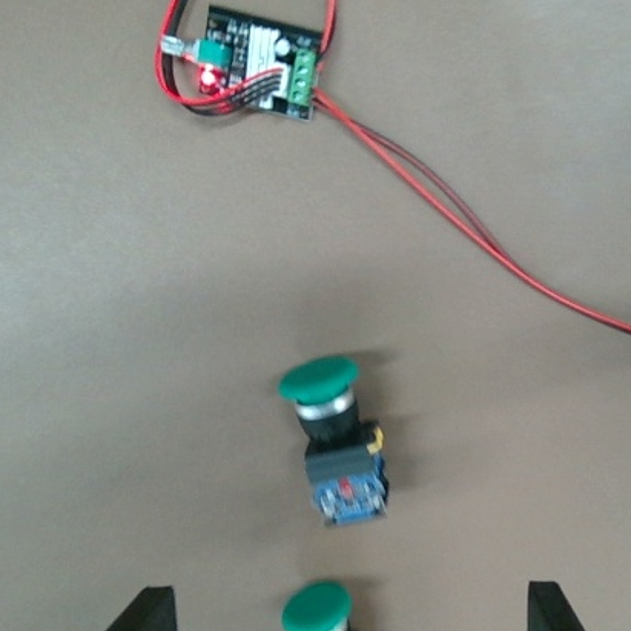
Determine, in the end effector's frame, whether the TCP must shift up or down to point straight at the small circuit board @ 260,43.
Up.
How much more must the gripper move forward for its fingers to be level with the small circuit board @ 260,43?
Approximately 0.10 m.
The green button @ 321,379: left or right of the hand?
Left.
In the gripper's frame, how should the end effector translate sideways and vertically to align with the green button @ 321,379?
Left: 0.02 m, up: 0.05 m.
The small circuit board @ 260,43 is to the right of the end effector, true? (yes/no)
No.
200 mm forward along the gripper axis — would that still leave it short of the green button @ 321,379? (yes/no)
No.
